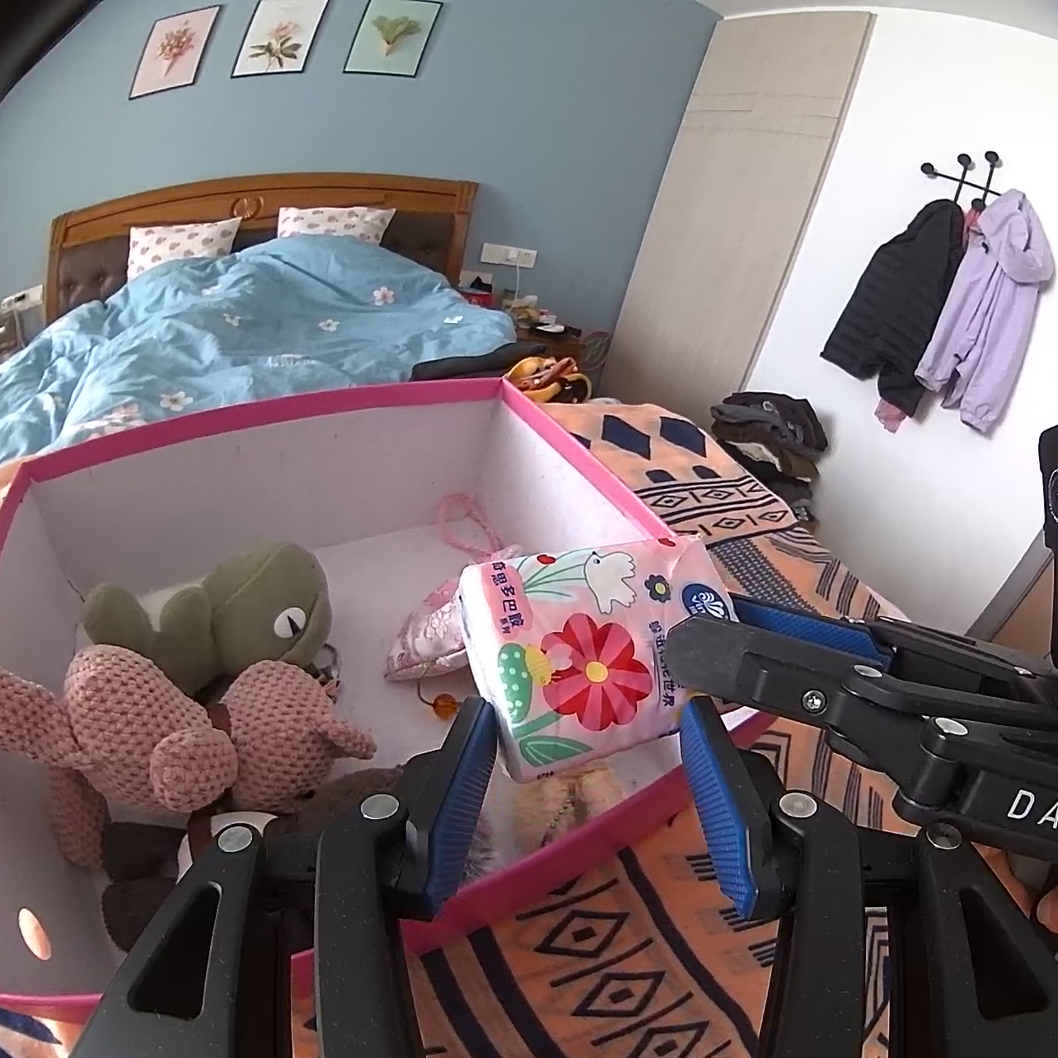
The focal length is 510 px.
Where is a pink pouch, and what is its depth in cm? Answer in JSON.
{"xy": [563, 634], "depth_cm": 12.1}
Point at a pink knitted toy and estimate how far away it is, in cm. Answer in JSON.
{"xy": [274, 756], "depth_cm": 14.5}
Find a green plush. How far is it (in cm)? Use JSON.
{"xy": [260, 608], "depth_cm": 18.4}
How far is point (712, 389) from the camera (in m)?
1.88
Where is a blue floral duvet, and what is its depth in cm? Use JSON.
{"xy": [274, 317], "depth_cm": 98.7}
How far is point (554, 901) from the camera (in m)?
0.18
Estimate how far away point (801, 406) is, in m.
1.41
